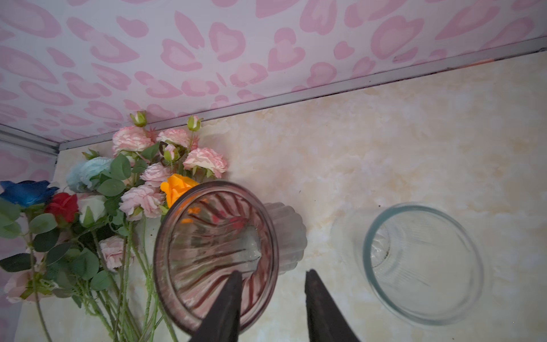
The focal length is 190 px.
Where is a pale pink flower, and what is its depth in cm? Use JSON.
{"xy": [204, 158], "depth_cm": 34.3}
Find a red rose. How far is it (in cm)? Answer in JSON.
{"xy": [63, 205], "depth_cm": 34.8}
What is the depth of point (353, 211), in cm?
31.0
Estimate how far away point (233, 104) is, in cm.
44.2
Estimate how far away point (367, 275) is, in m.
0.120
